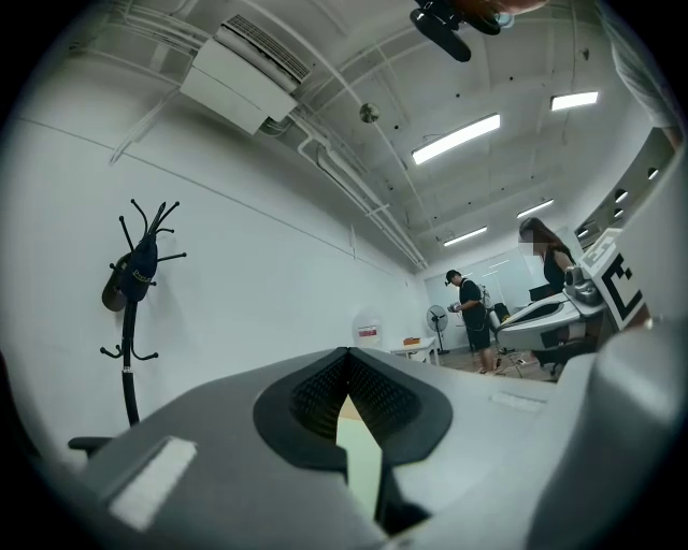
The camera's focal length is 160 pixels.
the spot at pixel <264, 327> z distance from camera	97.7 cm
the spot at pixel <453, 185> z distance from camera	297.3 cm
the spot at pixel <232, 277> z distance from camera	90.7 cm
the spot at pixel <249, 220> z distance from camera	112.1 cm
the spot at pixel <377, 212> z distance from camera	239.0 cm
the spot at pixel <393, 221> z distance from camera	251.9 cm
